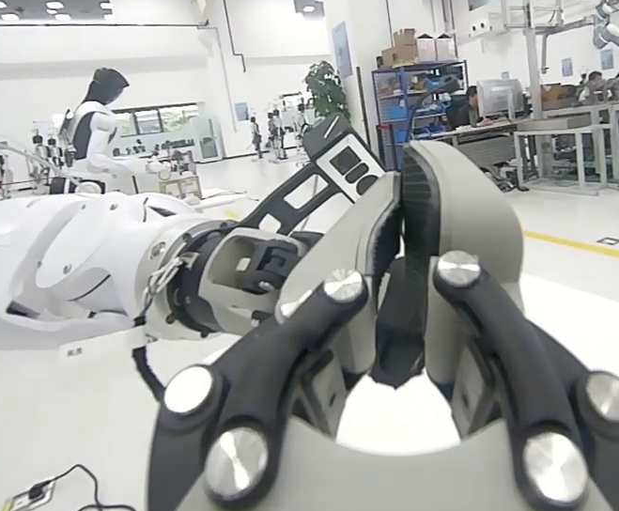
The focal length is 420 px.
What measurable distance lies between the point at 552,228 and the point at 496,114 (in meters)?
1.871

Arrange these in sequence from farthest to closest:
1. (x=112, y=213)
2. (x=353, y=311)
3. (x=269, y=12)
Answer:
(x=269, y=12), (x=112, y=213), (x=353, y=311)

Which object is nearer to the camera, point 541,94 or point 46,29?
point 541,94

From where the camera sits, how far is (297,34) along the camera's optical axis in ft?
23.164

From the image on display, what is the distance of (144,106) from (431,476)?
27.144 feet

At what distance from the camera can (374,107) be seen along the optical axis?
4667 mm

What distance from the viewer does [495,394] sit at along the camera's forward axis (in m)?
0.076

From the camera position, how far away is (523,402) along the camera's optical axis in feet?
0.219

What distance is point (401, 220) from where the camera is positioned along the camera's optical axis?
0.114 metres

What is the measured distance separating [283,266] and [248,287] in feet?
0.087

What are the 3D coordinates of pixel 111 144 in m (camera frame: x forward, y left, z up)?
(2.756, 1.163, 0.709)

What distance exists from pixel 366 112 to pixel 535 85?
1.921m

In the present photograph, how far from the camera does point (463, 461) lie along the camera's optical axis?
6.4 centimetres

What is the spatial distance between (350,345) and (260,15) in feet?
26.716

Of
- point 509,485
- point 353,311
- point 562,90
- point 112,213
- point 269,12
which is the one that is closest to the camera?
point 509,485

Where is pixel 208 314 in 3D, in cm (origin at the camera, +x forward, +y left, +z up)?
(26.1, 5.2, -2.9)

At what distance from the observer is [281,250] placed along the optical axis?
0.211 m

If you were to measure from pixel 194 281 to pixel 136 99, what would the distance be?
8177mm

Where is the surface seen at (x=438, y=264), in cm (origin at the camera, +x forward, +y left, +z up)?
(8.6, -2.7, -0.2)

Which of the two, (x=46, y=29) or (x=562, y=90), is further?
(x=46, y=29)

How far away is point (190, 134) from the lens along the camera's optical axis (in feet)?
24.541

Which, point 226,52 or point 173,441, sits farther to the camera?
point 226,52

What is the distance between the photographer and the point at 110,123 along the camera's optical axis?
2.660 meters
